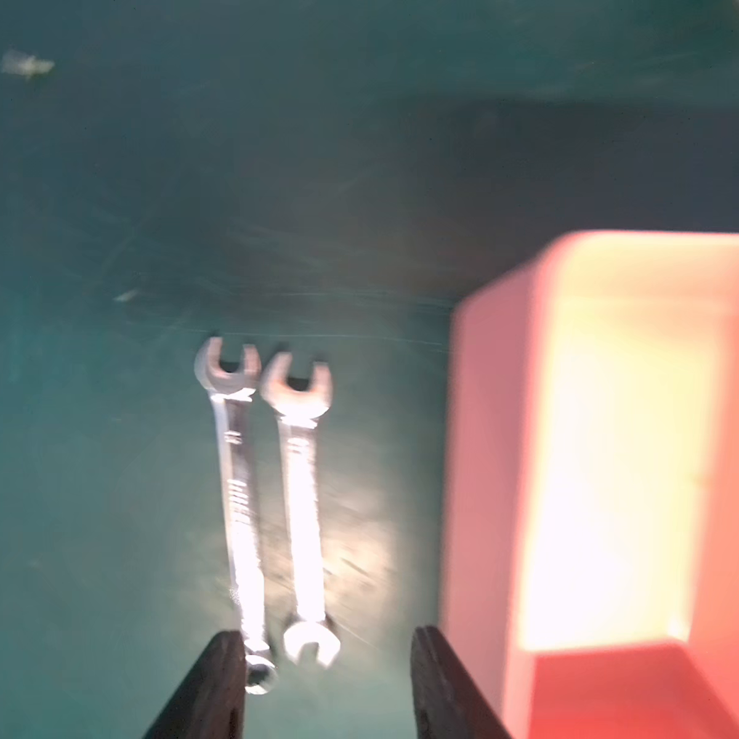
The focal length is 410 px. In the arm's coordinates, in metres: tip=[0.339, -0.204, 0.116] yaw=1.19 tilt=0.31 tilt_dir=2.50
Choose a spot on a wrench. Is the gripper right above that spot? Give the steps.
Wrench: at (298, 406)
Spot straight below the gripper: (315, 453)
Gap right in the picture ~ -0.008 m
Gap up in the picture ~ 0.022 m
Picture right, in the arm's axes = (cos(yaw), sin(yaw)) = (cos(1.19), sin(1.19)) = (0.372, 0.928)
Picture up, in the arm's axes = (-sin(yaw), cos(yaw)) = (-0.928, 0.372)
Move = gap right * picture right + gap up * picture up = -0.008 * (0.372, 0.928) + 0.022 * (-0.928, 0.372) = (-0.023, 0.001) m
New position = tip + move = (0.339, -0.204) + (-0.023, 0.001) = (0.316, -0.203) m
Distance to move = sqrt((-0.023)**2 + 0.001**2) = 0.023 m
Lined up (within 0.02 m)? 0.023 >= 0.02, so no
